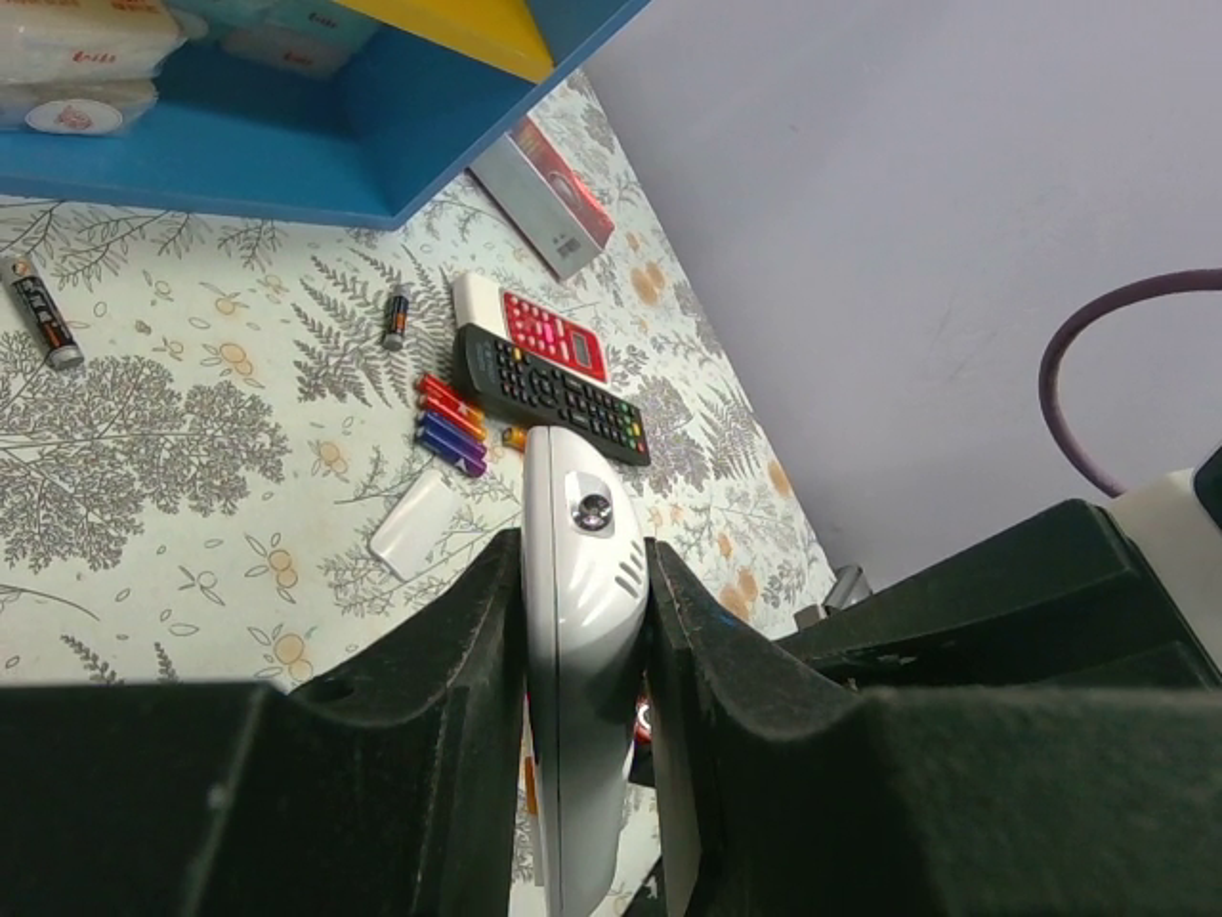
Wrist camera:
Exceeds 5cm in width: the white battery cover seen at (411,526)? no
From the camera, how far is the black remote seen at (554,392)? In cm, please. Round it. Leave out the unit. 47
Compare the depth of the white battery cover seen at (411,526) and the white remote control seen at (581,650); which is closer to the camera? white remote control
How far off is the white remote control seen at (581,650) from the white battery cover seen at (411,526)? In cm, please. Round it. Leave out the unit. 27
